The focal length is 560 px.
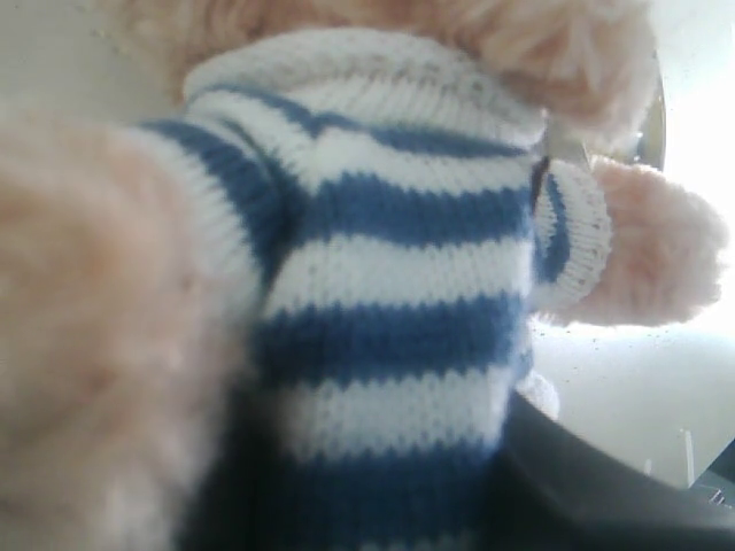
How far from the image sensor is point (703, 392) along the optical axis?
59.6 cm
